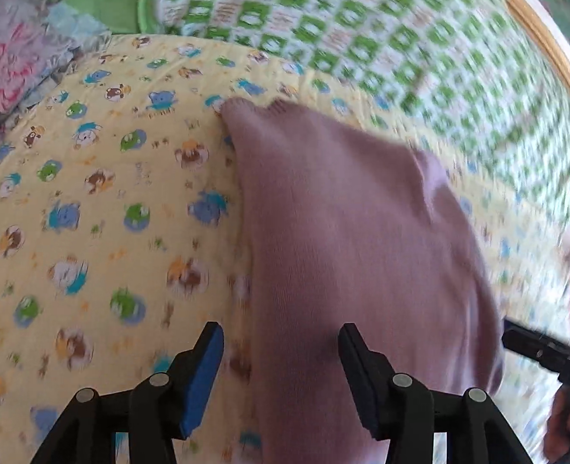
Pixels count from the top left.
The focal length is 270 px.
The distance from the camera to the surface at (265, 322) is 12.0cm.
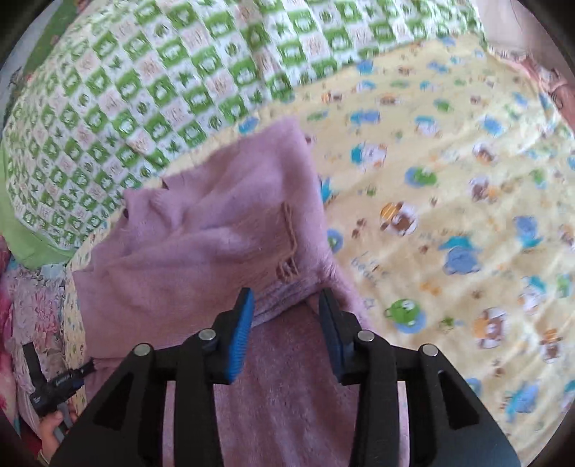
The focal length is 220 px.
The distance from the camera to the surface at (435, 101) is 17.8cm.
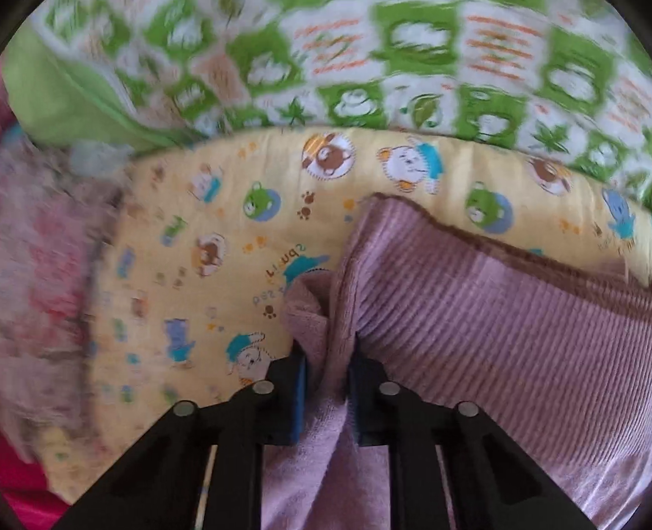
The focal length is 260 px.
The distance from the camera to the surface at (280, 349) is 14.5cm.
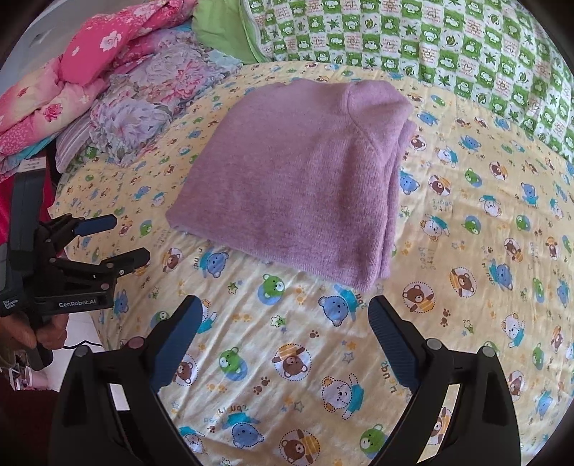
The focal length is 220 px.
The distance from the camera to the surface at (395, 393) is 11.7cm.
